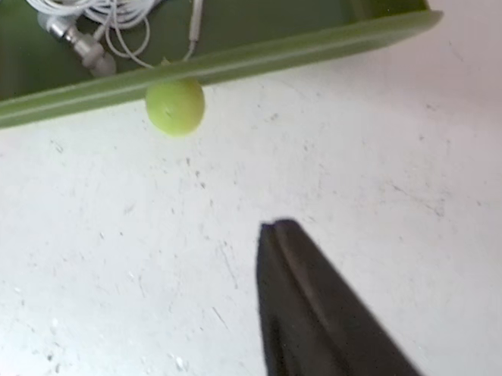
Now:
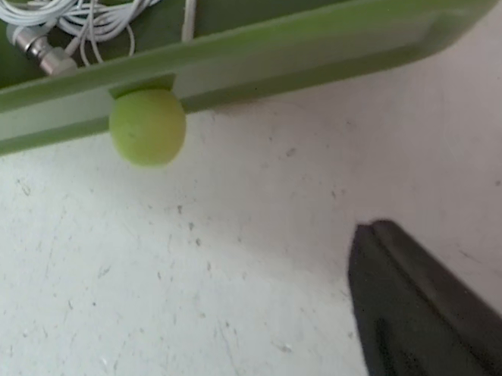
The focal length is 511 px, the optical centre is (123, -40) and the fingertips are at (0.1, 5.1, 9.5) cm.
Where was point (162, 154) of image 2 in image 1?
[187, 127]
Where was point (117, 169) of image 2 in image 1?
[136, 131]
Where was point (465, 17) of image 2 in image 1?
[415, 32]
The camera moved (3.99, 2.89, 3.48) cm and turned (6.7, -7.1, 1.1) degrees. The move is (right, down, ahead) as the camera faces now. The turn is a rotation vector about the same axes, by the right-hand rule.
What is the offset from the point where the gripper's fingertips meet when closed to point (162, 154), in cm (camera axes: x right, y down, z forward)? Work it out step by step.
Match in image 1: (187, 127)
Lens distortion: small
Corrected for the turn = (187, 127) rotated by (-6.7, 7.1, -1.1) degrees = (262, 199)
Disparity in x = 262 - 162 = 100 px
Pixels from centre = 262 - 123 = 139 px
Depth = (focal length * move right - pixels from centre * move ahead) / disparity = (511 * 3.99 - 139 * 3.48) / 100 = (2038.89 - 483.72) / 100 = 1555.17 / 100 = 15.6 cm
Right of the camera ≈ 1.2 cm
Down from the camera ≈ 5.6 cm
From the fingertips = (right, down, depth) - fingertips = (1.2, 5.6, 15.6) - (0.1, 5.1, 9.5) = (1.1, 0.5, 6.1) cm
Between the fingers? no
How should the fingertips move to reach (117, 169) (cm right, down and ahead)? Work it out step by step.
Match in image 1: (136, 131)
Lens distortion: small
Corrected for the turn = (136, 131) rotated by (-6.7, 7.1, -1.1) degrees = (206, 202)
Disparity in x = 206 - 117 = 89 px
Pixels from centre = 206 - 123 = 83 px
Depth = (focal length * move right - pixels from centre * move ahead) / disparity = (511 * 3.99 - 83 * 3.48) / 89 = (2038.89 - 288.84) / 89 = 1750.05 / 89 = 19.7 cm
Right of the camera ≈ -0.3 cm
Down from the camera ≈ 7.5 cm
From the fingertips = (right, down, depth) - fingertips = (-0.3, 7.5, 19.7) - (0.1, 5.1, 9.5) = (-0.4, 2.4, 10.2) cm
Between the fingers? no
